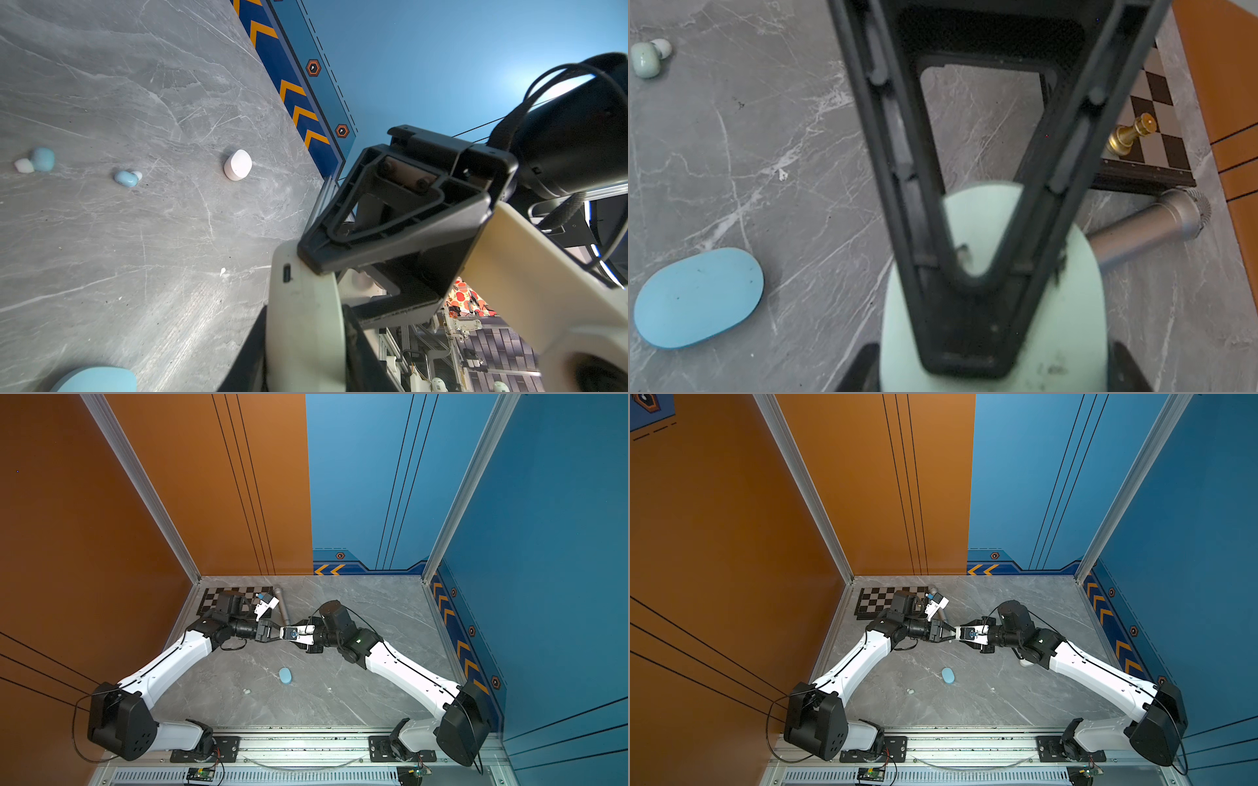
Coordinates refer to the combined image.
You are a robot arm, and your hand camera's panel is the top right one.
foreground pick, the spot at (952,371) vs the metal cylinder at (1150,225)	spot at (952,371)
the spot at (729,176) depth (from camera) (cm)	32.7
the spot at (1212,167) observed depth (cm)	57.8
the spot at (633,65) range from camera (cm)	31.6
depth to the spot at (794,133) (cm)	35.2
